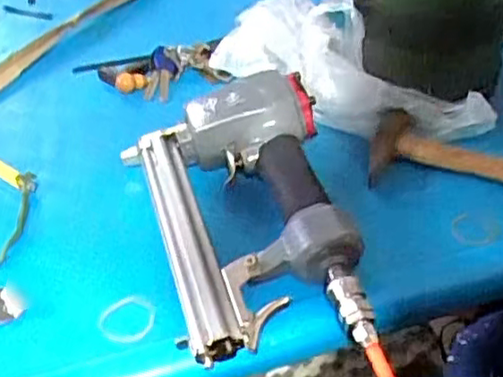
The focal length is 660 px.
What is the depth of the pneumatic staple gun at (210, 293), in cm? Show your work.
Opposite edges: (174, 126), (256, 350)
True size ≈ 18.4 cm
Size in the image = √((256 - 174)² + (350 - 126)²) = 239 px
Depth = focal length × true size / size in the image = 660 × 18.4 / 239 = 50.8 cm
